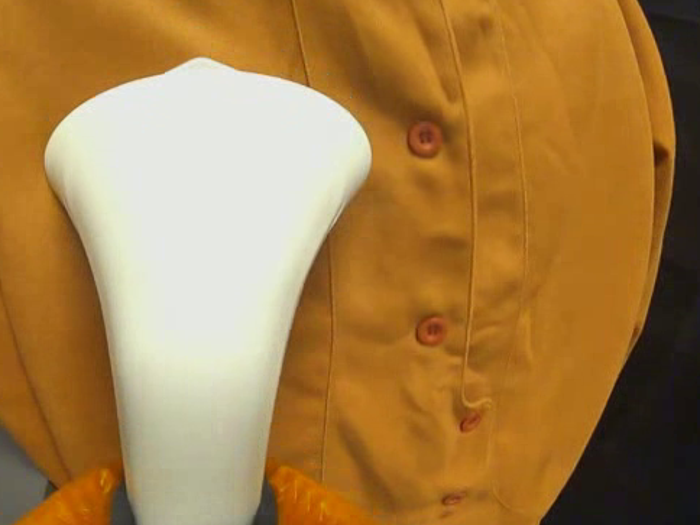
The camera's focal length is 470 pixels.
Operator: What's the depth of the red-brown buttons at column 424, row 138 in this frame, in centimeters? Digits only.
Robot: 19.7
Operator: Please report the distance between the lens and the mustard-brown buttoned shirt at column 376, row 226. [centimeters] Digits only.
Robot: 20.1
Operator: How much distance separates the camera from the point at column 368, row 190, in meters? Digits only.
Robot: 0.195
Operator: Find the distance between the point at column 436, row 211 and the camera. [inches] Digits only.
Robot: 8.3
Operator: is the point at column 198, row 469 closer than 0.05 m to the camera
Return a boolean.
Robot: false
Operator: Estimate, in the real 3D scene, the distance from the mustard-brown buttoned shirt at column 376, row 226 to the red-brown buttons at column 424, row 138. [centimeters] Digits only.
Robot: 4.8
